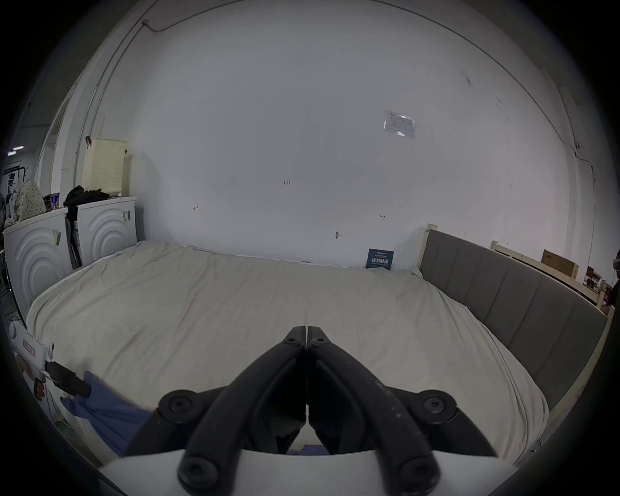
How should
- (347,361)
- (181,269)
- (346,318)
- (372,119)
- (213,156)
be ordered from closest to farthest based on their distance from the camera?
1. (347,361)
2. (346,318)
3. (181,269)
4. (372,119)
5. (213,156)

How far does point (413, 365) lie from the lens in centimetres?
37.2

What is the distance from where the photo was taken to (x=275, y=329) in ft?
1.603

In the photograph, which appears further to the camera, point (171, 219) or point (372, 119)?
point (171, 219)

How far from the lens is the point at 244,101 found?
0.903 metres

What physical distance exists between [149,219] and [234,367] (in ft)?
4.946

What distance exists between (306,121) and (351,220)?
0.679 meters

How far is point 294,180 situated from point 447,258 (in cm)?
96.7

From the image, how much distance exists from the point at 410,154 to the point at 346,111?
1.611 ft

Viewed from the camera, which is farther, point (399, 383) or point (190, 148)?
point (190, 148)

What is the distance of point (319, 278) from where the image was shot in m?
0.877

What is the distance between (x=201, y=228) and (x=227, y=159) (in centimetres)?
51.1

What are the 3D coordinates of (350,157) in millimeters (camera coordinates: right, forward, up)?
(242, 1000, 548)

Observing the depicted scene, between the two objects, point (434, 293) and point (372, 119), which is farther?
point (372, 119)

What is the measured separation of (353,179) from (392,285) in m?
0.647

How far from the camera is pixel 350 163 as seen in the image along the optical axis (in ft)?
3.310

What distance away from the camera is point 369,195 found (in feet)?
3.462

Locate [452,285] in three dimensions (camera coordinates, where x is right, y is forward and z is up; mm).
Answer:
(682, 695, -175)

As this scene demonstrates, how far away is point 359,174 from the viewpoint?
102.6 centimetres

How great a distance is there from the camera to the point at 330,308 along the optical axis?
62.8 cm

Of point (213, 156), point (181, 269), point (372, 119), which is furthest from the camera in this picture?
point (213, 156)

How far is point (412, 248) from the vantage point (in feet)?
3.700

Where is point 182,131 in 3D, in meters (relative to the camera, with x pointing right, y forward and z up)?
(-0.935, 0.949, 0.860)
